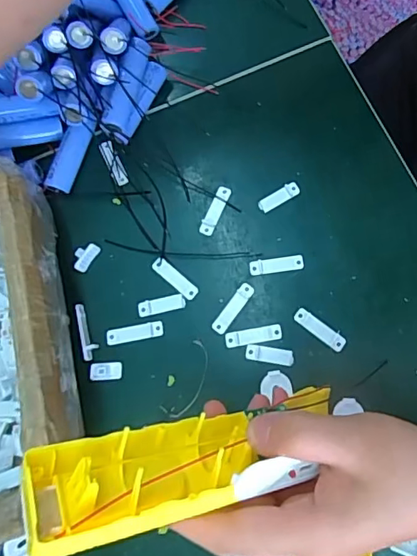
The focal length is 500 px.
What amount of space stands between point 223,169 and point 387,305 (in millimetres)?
151

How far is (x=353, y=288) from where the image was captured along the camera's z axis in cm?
33.3

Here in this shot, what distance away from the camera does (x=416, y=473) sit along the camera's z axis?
0.751 ft

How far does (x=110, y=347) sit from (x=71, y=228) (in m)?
0.087

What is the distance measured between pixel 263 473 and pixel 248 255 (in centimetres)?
15.3

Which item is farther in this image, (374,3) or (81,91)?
(374,3)

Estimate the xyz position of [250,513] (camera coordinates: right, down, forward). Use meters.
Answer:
(0.021, 0.097, 0.232)

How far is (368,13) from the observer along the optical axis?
96.8cm

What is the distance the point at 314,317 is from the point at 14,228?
190mm

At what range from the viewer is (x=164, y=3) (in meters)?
0.381

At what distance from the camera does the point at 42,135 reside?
36.8cm

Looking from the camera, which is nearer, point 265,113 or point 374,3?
point 265,113

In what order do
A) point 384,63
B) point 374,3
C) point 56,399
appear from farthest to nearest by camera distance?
point 374,3 > point 384,63 > point 56,399

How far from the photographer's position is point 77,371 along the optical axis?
351 mm

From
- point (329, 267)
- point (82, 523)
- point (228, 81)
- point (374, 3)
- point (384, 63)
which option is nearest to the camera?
point (82, 523)

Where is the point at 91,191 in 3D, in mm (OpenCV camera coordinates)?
(-81, -66, 368)

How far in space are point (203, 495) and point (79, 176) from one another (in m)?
0.237

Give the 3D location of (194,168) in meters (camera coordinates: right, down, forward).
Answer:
(-0.008, -0.084, 0.363)

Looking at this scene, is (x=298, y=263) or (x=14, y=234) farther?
(x=298, y=263)

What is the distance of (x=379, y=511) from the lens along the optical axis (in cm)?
22.3

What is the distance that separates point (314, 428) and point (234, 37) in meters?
0.298

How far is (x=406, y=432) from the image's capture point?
240 millimetres

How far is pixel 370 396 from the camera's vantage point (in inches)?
12.62
